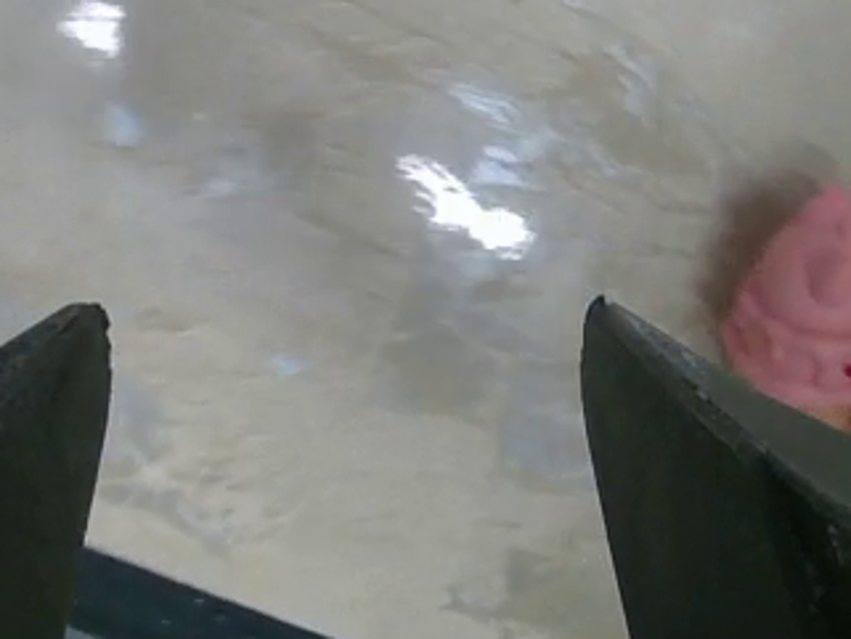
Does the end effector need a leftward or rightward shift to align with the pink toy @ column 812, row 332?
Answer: right
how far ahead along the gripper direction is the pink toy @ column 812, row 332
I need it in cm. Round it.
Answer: 4
